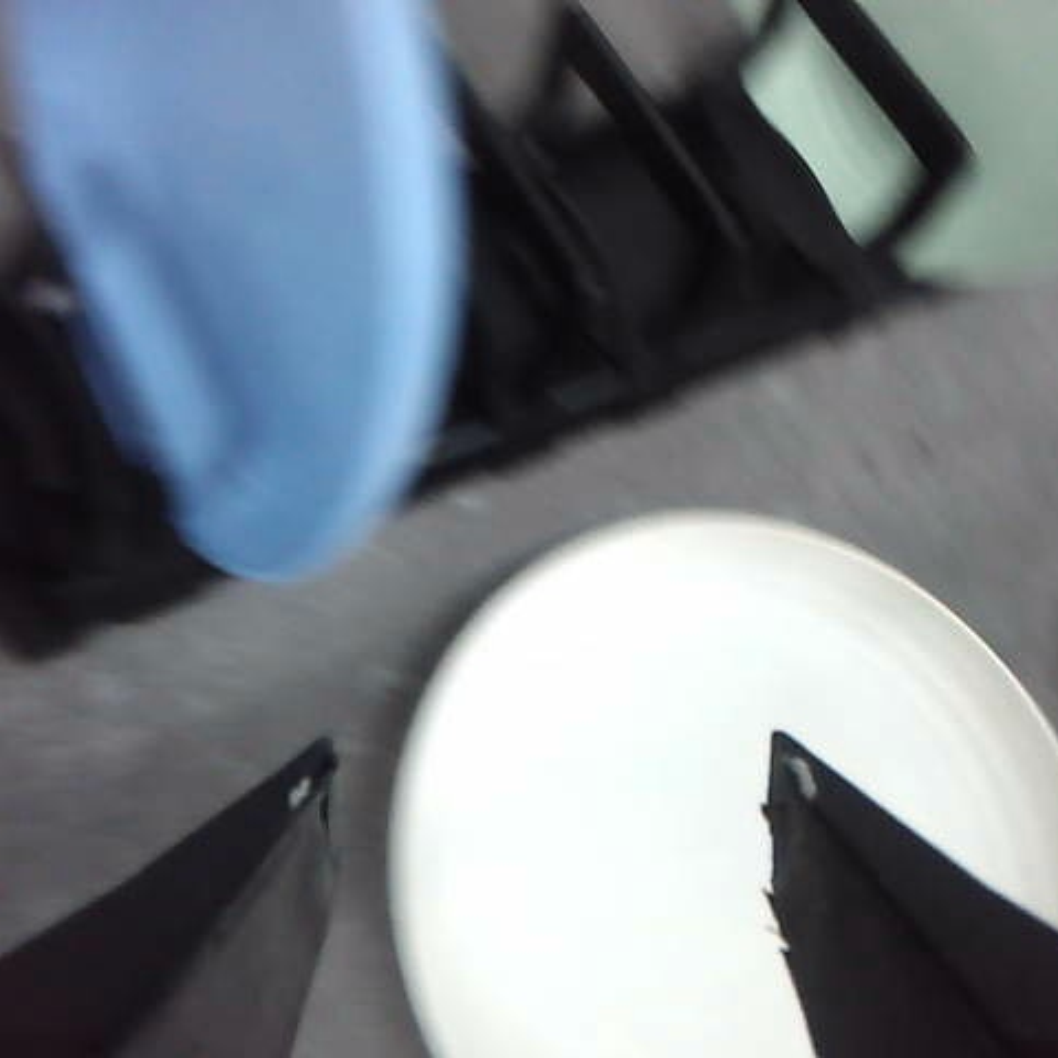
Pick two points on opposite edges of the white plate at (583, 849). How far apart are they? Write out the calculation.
Physical size ≈ 20.4 cm
Edges: (391, 884), (1028, 697)
Size in pixels = √((1028 - 391)² + (884 - 697)²) = 664 px
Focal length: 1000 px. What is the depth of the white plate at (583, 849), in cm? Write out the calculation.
Depth = focal length × physical size / size in pixels = 1000 × 20.4 / 664 = 30.7 cm
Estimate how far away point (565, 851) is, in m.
0.29
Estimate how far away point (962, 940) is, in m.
0.08
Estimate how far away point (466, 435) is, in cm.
32.0
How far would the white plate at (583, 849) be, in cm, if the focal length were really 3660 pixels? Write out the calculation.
Depth = focal length × physical size / size in pixels = 3660 × 20.4 / 664 = 112.4 cm
